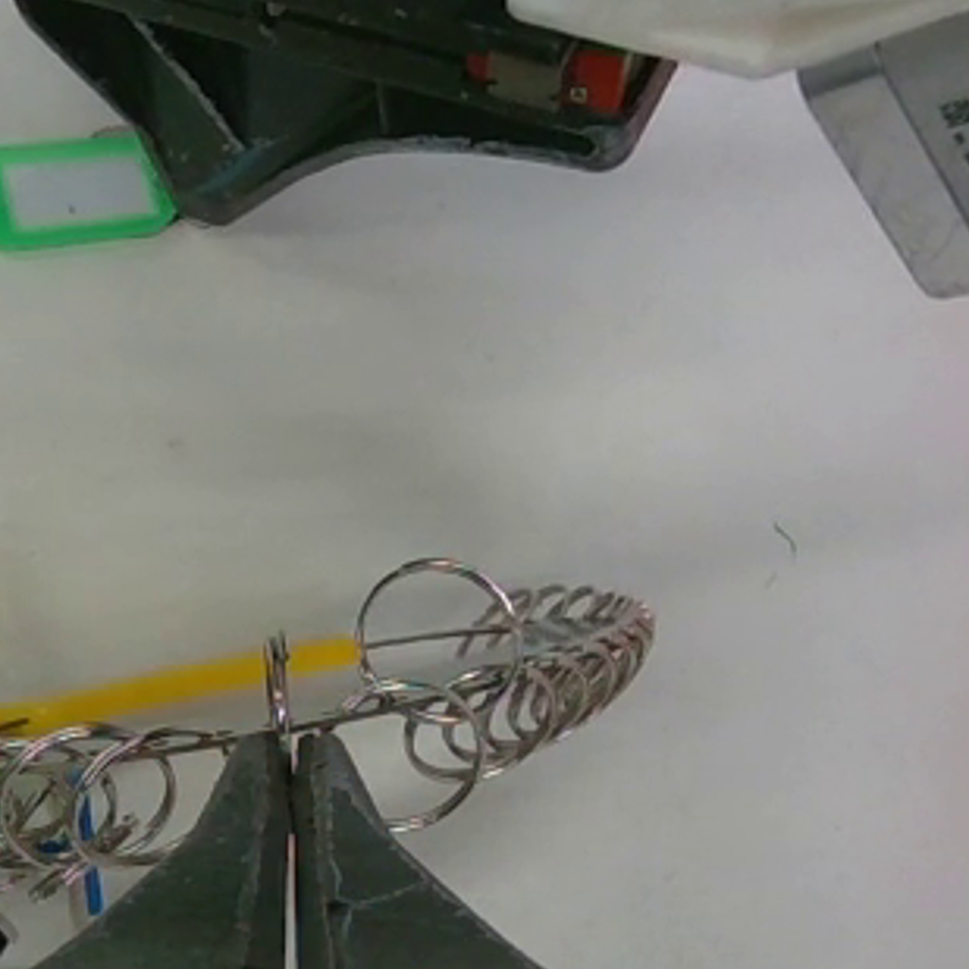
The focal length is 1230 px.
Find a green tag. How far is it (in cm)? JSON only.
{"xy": [64, 192], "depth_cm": 25.4}
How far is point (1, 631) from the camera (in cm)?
23.9
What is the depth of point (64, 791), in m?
0.21
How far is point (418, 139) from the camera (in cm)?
17.9
